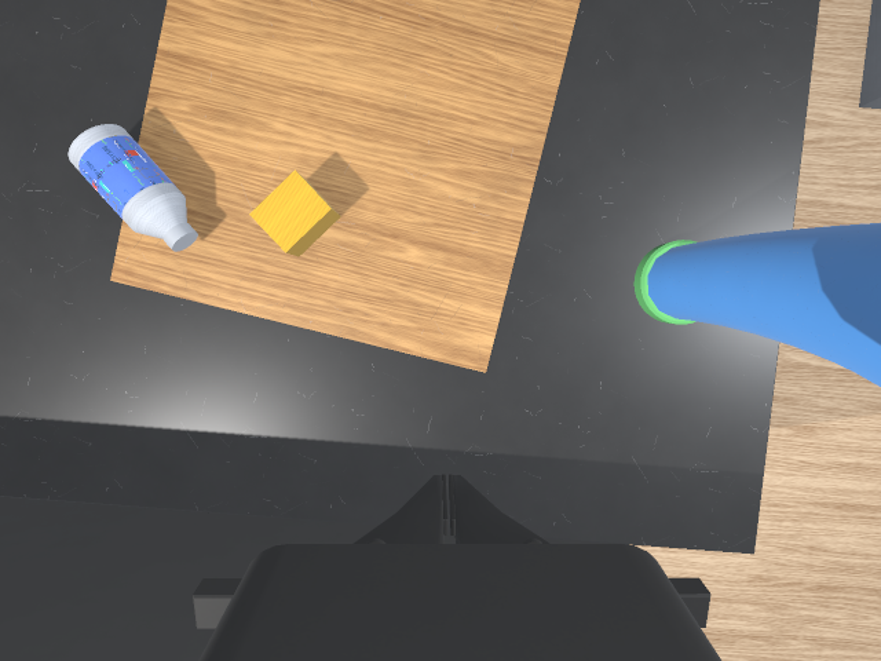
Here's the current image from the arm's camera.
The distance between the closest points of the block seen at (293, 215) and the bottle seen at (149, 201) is 6.4 cm.
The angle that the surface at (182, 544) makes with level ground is 90 degrees.
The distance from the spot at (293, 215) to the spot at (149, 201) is 13.8 cm.
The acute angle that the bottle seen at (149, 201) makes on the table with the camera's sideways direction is 49 degrees.
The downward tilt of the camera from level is 87 degrees.
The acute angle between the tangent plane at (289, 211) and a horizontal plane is 0 degrees.
